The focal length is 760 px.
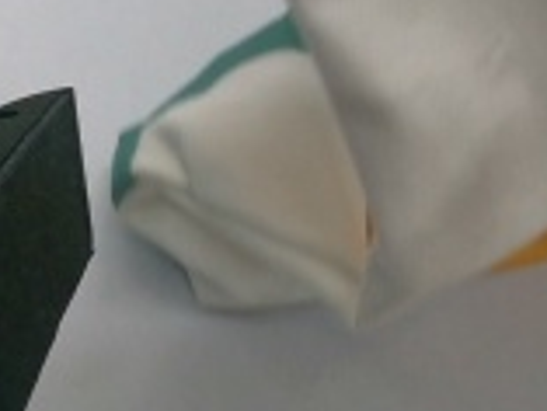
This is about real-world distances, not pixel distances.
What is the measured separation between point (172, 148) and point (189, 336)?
0.061 m

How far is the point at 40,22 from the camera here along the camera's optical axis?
30.6 cm

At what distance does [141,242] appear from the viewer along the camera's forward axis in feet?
0.815

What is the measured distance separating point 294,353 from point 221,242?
4.6 cm

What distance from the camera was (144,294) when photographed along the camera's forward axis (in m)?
0.237

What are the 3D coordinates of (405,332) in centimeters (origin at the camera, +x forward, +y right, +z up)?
(24.0, 4.2, -4.0)

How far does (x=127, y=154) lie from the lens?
25.6 centimetres

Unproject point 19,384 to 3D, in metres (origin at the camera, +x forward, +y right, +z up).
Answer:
(0.084, -0.028, -0.020)

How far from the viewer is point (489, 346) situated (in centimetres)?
24.0

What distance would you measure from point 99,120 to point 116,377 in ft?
0.330

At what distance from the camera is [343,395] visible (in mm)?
226

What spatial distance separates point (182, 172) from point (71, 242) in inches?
3.90

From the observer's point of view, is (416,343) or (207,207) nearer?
(207,207)

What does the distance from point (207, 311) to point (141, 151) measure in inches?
2.28

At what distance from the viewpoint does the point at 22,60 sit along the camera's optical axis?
0.291 metres

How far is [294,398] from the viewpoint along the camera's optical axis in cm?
22.4

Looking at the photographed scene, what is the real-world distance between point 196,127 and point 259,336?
0.071 metres

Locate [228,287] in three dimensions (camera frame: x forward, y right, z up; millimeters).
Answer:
(222, -13, -24)

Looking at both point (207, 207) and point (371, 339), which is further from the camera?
point (371, 339)

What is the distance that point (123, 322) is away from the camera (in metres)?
0.231
